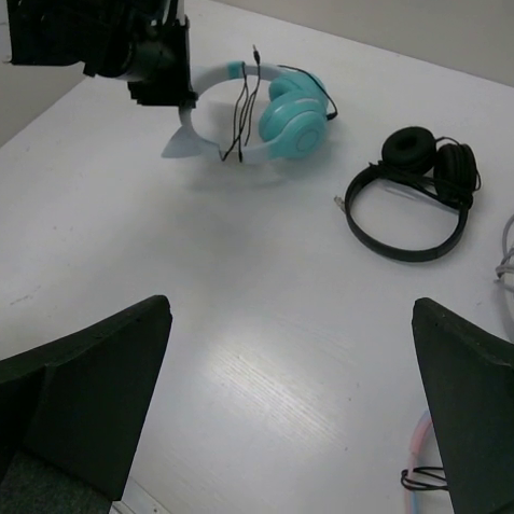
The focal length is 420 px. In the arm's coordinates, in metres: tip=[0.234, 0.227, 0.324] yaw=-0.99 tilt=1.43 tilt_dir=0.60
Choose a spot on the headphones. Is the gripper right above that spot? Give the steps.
Headphones: pixel (412, 153)
Where the gripper would land: (343, 438)
Offset right in the picture ≈ 0.099 m
Offset up in the picture ≈ 0.312 m
Picture right, in the arm's axes = (cos(yaw), sin(yaw)) = (cos(-0.99), sin(-0.99)) = (0.549, -0.836)
Picture up, in the arm's axes = (-sin(yaw), cos(yaw)) = (0.836, 0.549)
Move = offset right * picture right + offset up * picture up = 0.099 * (0.549, -0.836) + 0.312 * (0.836, 0.549) = (0.315, 0.089) m
Goal = tip + move = (0.234, 0.227) + (0.315, 0.089) = (0.549, 0.316) m
Length of the move = sqrt(0.315^2 + 0.089^2) = 0.327 m
Lined up (within 0.02 m)? 0.327 >= 0.02, so no
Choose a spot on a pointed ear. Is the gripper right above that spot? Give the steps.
Pointed ear: pixel (182, 147)
Where the gripper would land: (343, 438)
Offset right in the picture ≈ -0.187 m
Offset up in the picture ≈ 0.335 m
Picture right, in the arm's axes = (cos(yaw), sin(yaw)) = (cos(-0.99), sin(-0.99)) = (0.549, -0.836)
Picture up, in the arm's axes = (-sin(yaw), cos(yaw)) = (0.836, 0.549)
Move = offset right * picture right + offset up * picture up = -0.187 * (0.549, -0.836) + 0.335 * (0.836, 0.549) = (0.177, 0.340) m
Goal = tip + move = (0.234, 0.227) + (0.177, 0.340) = (0.411, 0.567) m
Length of the move = sqrt(0.177^2 + 0.340^2) = 0.383 m
Lined up (within 0.02 m)? 0.383 >= 0.02, so no
